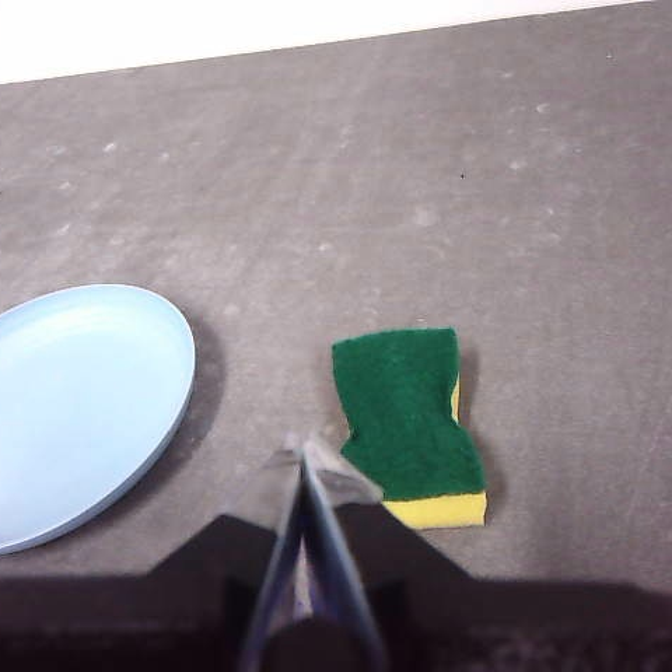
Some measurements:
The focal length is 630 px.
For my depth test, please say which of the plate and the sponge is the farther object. the plate
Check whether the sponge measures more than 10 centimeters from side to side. no
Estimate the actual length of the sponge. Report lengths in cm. 10.3 centimeters
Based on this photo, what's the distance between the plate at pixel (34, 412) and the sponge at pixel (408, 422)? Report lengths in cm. 24.6 centimeters
